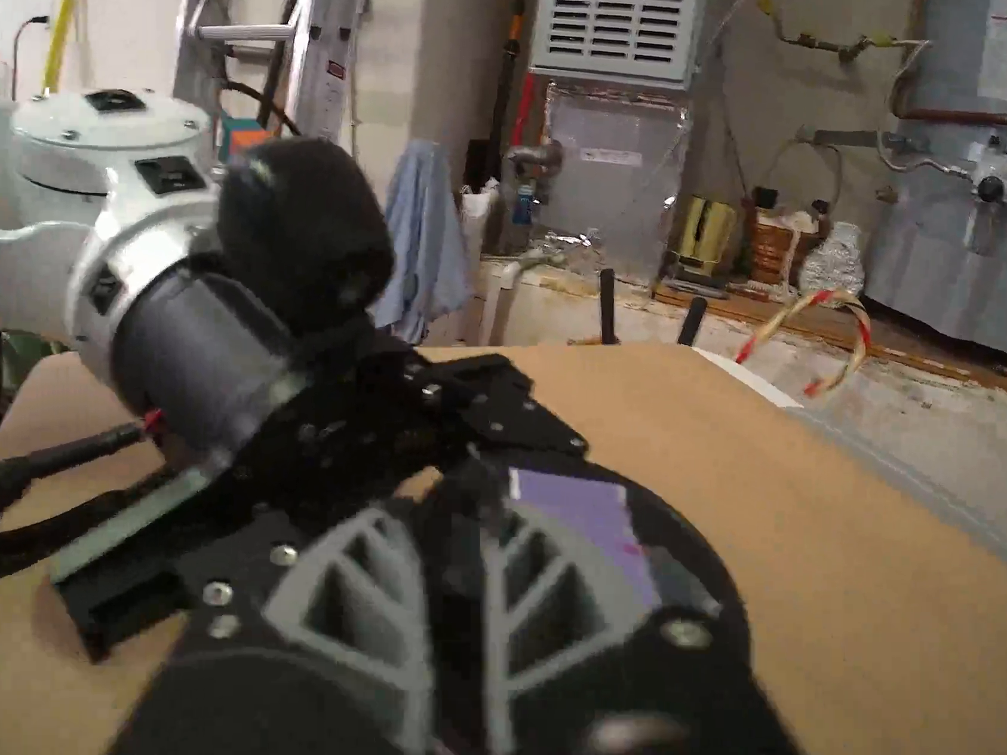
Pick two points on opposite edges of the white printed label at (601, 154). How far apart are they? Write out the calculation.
True size ≈ 15.8 cm
Endpoints: (579, 152), (643, 160)
Size in pixels = sqrt((643 - 579)^2 + (160 - 152)^2) = 64 px
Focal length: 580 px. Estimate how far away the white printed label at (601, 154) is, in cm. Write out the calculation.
Depth = focal length * true size / size in pixels = 580 * 15.8 / 64 = 143.2 cm
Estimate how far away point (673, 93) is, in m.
1.235
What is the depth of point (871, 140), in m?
1.421
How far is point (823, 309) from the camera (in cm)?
129.5
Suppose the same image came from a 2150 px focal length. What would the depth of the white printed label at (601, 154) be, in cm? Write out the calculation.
Depth = focal length * true size / size in pixels = 2150 * 15.8 / 64 = 530.8 cm
